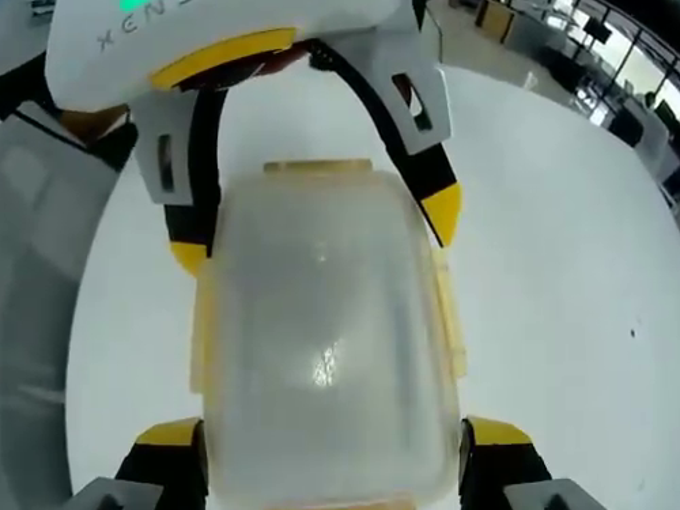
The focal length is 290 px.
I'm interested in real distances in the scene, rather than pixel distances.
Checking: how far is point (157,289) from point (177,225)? Just about 106 mm.
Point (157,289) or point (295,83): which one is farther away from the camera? Point (295,83) is further away.
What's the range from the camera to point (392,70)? 83 mm.
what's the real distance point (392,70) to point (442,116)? 26 mm
